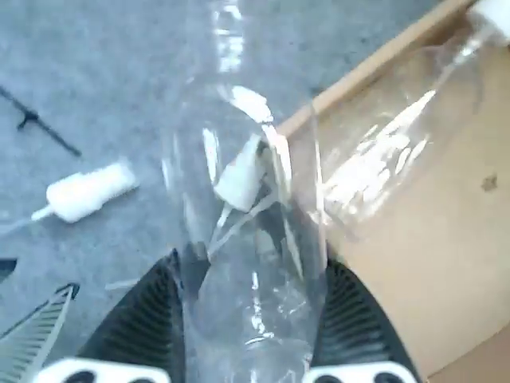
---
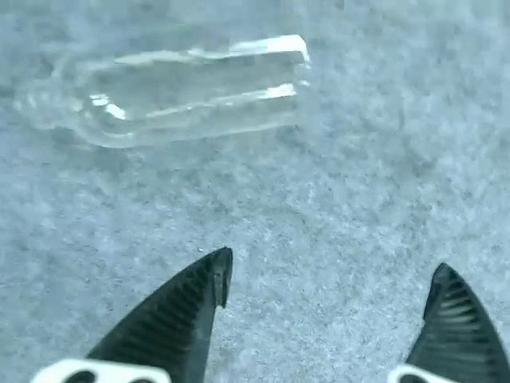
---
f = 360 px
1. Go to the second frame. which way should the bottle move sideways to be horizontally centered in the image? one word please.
right
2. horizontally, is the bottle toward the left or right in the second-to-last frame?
right
